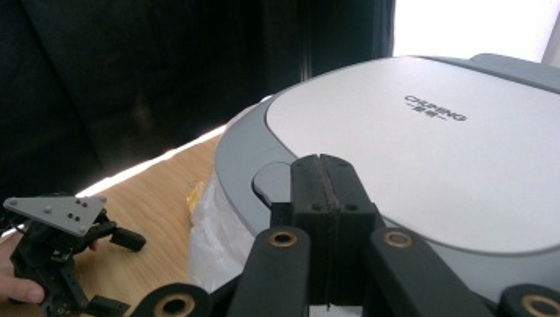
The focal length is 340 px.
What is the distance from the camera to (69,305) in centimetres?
34.5

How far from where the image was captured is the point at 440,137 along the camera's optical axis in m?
0.164

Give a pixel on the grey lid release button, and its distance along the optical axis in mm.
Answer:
(272, 182), 153 mm

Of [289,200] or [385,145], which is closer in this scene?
[289,200]

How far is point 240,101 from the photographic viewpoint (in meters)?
1.635

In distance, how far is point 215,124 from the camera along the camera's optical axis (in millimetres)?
1586

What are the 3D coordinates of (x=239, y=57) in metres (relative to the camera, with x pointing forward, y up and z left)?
(1.522, 0.448, 0.180)

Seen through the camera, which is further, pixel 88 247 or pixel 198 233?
pixel 88 247

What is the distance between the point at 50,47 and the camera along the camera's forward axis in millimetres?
1070

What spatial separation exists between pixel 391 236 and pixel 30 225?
37.9cm

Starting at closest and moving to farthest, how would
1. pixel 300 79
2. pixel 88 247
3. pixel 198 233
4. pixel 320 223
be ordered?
pixel 320 223 < pixel 198 233 < pixel 88 247 < pixel 300 79

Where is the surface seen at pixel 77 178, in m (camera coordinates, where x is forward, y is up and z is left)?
(1.268, -0.072, 0.744)

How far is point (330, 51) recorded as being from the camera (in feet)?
5.723

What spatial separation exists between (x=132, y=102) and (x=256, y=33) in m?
0.616

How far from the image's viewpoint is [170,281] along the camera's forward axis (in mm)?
414

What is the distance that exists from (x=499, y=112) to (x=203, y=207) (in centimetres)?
16.9

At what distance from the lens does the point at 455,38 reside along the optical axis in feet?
5.207

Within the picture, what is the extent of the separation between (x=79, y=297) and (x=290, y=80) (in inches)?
61.39
